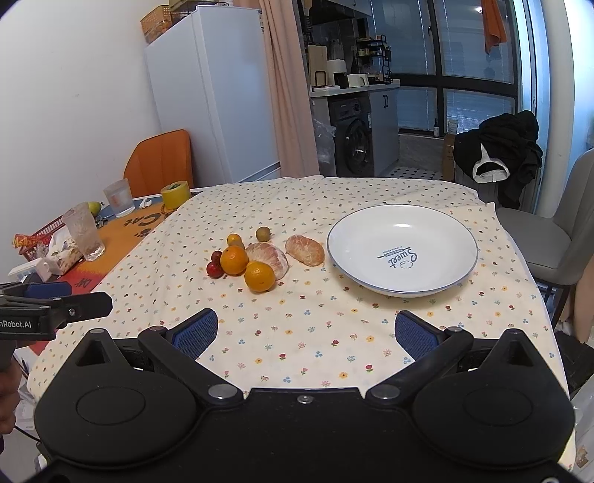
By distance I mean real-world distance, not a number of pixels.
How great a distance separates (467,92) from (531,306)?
2701 millimetres

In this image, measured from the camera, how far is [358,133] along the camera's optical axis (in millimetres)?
1955

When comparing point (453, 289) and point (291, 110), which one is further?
point (291, 110)

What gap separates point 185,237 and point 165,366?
0.503 meters

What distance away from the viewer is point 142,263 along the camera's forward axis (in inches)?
18.08

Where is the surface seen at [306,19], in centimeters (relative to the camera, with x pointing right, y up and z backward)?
(0.6, 145.6, -133.6)

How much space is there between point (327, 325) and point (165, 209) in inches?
23.54

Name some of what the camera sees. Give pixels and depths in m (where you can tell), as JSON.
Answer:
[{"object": "small brownish fruit", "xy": [263, 233], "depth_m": 0.459}, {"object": "white fridge", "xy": [215, 93], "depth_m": 0.989}, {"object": "white bowl", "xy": [438, 286]}]

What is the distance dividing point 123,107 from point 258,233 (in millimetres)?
1308

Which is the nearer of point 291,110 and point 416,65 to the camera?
point 291,110

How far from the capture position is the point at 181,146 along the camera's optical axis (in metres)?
1.143

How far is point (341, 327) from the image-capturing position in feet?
0.953

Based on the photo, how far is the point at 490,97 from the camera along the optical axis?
191.2cm

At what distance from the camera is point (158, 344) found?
2.91 inches

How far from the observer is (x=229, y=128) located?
1.104 metres

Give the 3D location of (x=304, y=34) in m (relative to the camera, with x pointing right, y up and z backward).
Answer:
(-0.006, 1.362, -1.402)

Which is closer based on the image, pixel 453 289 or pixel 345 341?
pixel 345 341

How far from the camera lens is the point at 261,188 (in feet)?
2.247
